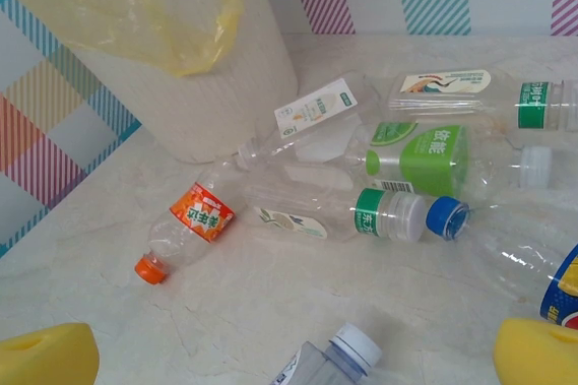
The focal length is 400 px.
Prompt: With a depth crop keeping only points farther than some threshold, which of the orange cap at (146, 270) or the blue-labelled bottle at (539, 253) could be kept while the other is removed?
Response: the orange cap

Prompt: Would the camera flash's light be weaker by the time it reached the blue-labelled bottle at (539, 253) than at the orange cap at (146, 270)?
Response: no

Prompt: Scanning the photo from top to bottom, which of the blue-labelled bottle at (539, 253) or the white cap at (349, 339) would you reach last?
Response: the white cap

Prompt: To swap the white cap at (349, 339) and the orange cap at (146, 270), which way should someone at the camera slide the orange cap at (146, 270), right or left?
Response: right

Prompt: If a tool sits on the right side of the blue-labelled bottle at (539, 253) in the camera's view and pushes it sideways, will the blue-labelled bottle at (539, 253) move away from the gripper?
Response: no

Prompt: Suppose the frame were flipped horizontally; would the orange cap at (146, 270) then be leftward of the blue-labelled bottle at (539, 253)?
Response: no

